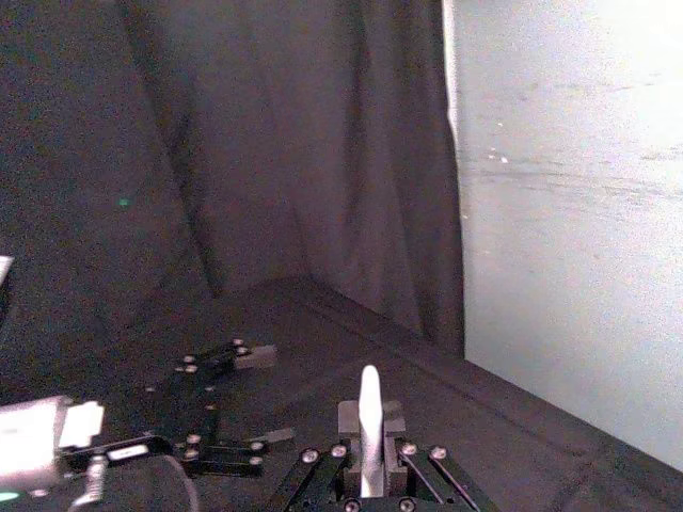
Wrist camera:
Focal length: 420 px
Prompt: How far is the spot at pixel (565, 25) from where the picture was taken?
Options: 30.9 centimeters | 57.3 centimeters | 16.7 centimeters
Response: 57.3 centimeters

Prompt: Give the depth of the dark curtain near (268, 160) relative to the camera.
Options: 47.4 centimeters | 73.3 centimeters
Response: 73.3 centimeters

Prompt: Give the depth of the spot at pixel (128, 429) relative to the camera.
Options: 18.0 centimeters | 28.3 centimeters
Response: 28.3 centimeters

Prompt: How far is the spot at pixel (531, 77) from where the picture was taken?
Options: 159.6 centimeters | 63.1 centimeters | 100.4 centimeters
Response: 63.1 centimeters

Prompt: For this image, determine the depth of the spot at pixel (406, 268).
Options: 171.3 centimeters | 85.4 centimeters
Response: 85.4 centimeters

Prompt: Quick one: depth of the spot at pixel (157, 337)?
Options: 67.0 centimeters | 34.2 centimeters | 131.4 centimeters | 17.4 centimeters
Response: 67.0 centimeters

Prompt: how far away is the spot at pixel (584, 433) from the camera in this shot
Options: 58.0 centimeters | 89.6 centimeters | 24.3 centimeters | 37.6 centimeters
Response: 37.6 centimeters

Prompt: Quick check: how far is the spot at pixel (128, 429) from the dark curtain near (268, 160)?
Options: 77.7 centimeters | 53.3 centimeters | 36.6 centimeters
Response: 53.3 centimeters

